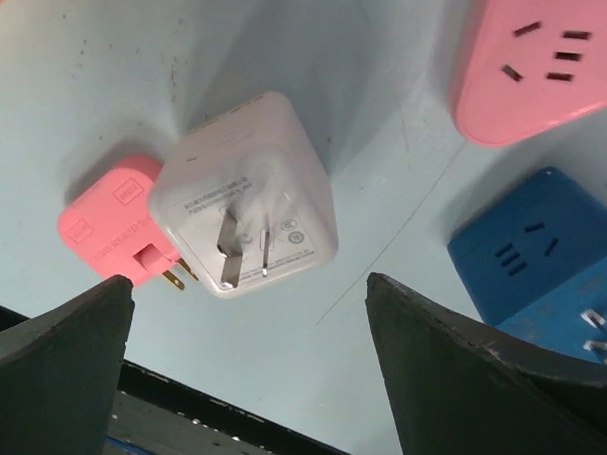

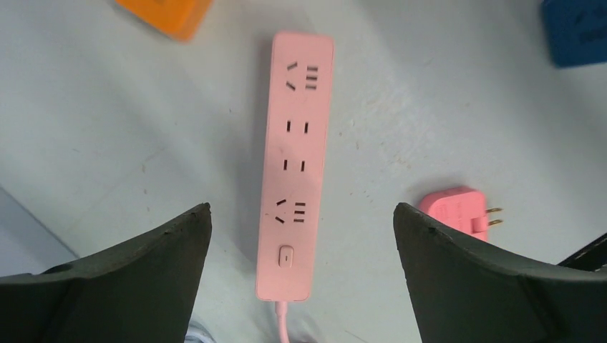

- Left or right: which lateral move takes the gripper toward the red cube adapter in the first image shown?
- Left
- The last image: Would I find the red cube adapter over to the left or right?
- Right
